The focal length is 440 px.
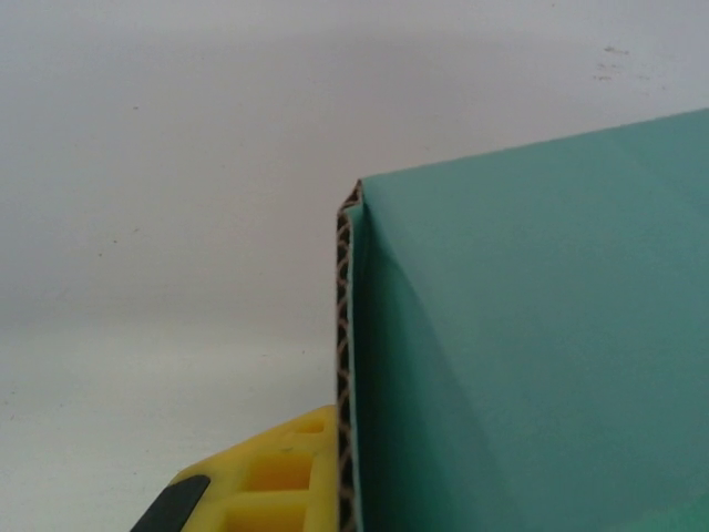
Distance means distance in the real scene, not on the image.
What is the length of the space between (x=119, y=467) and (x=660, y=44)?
1.488 feet

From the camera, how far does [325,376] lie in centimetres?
21.1

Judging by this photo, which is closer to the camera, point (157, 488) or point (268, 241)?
point (157, 488)

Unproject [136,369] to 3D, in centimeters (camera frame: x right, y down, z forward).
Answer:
(-9.5, 4.6, 19.2)

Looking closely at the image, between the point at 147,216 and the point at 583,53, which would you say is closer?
the point at 147,216

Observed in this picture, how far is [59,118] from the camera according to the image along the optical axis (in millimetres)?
212

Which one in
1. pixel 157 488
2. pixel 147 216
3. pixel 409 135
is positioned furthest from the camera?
pixel 409 135

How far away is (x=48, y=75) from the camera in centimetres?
21.5

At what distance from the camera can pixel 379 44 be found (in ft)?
0.89

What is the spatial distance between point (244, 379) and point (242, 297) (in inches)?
1.53

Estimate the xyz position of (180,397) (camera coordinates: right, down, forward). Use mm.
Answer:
(-76, 59, 193)

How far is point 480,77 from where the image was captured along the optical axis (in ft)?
0.93

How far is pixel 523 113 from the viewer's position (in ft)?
0.94

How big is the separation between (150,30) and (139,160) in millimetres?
78

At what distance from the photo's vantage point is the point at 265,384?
204 millimetres

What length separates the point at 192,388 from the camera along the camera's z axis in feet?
0.64
